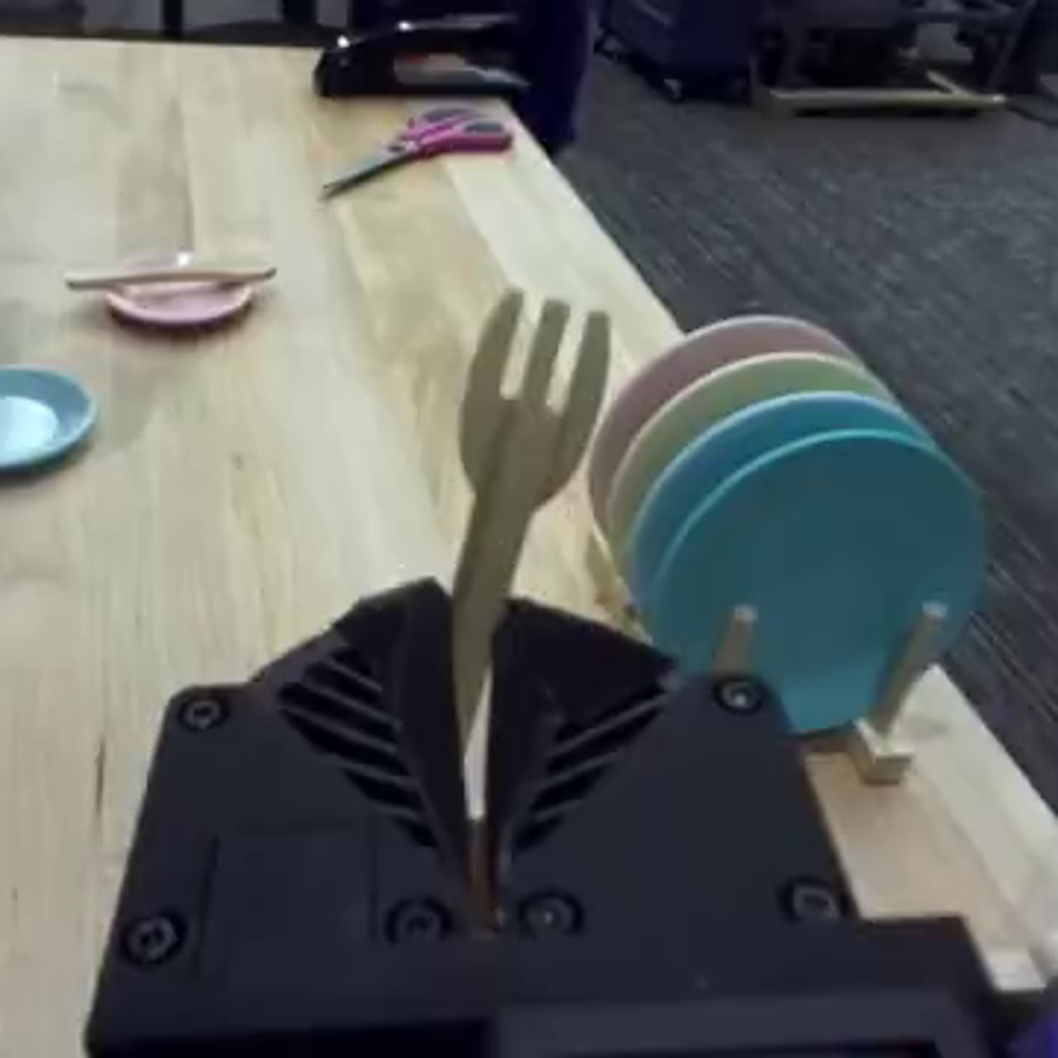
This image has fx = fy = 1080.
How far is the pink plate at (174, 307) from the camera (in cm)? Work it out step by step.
Actual size ≈ 6.9 cm
Opposite edges: (110, 305), (245, 305)
Size in pixels = 245 - 110 = 135 px
Depth = focal length * actual size / size in pixels = 1080 * 6.9 / 135 = 55.2 cm
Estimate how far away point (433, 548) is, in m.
0.447
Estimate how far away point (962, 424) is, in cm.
223.8
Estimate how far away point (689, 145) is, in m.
3.376
